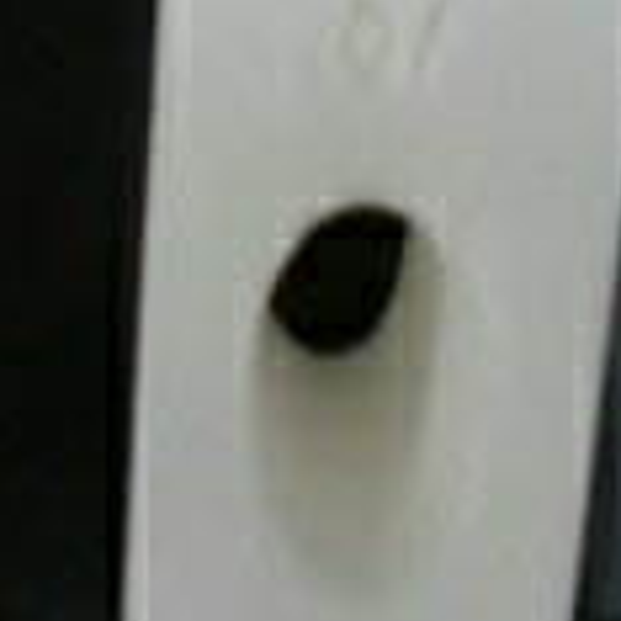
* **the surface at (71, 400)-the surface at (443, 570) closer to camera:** the surface at (443, 570)
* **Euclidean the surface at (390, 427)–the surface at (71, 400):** 1.4 inches
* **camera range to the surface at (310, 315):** 3.4 inches
